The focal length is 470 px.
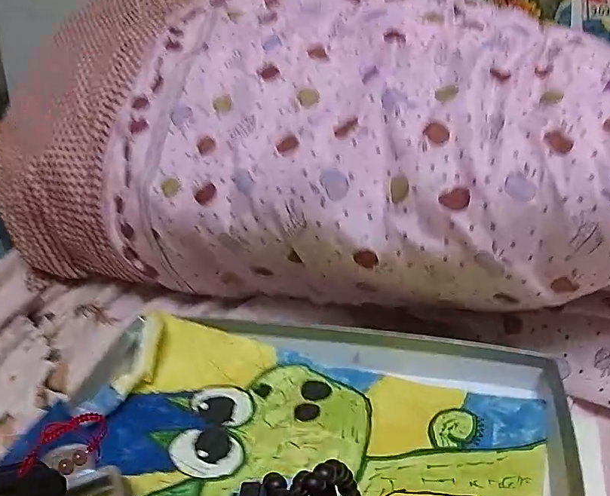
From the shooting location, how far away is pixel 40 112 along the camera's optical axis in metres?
0.469

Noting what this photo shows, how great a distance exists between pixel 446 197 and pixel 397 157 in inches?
1.72

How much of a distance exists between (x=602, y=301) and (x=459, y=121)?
18.7 cm

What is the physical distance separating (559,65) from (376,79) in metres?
0.145

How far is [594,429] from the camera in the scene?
11.42 inches

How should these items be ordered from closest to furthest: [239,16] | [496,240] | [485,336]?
[496,240] < [485,336] < [239,16]

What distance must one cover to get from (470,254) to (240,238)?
0.569 ft

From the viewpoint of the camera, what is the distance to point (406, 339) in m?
0.341

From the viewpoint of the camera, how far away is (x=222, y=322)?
1.249 ft

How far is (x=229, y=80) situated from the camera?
0.393 meters

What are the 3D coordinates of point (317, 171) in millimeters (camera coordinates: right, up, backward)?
(9, 54, -323)

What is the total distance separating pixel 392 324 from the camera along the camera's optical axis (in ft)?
1.309

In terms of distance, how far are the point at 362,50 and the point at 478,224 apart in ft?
0.592

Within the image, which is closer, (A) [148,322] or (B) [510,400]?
(B) [510,400]

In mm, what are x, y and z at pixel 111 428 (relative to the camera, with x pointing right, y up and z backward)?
(-152, -134, -317)

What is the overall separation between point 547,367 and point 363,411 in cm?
14.7

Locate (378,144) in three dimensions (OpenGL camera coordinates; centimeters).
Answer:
(5.0, 7.3, -31.1)

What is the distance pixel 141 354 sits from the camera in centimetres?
36.3

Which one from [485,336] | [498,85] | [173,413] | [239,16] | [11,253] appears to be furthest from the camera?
[11,253]

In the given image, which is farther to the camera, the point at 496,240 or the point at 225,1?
the point at 225,1

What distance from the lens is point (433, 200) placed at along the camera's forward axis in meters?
0.285

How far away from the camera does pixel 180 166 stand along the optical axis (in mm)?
387
